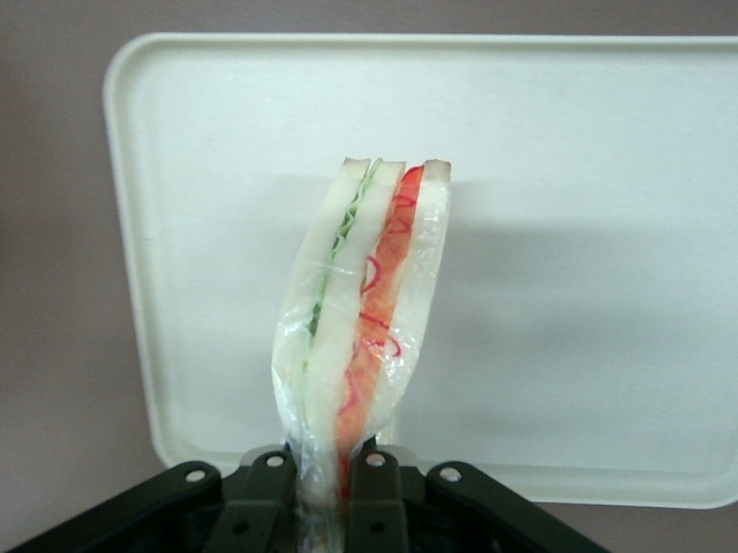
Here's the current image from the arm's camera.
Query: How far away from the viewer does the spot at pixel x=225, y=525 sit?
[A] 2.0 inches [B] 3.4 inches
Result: [B] 3.4 inches
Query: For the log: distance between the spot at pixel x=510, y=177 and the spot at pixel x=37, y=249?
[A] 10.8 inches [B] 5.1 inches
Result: [A] 10.8 inches
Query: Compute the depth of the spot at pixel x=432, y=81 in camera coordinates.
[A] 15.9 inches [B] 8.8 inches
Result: [B] 8.8 inches
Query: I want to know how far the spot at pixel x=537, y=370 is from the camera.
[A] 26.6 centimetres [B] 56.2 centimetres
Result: [A] 26.6 centimetres
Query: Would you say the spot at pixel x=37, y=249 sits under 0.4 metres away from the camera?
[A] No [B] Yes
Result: [B] Yes
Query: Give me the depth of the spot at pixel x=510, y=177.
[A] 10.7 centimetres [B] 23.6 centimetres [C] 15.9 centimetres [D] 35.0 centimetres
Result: [B] 23.6 centimetres
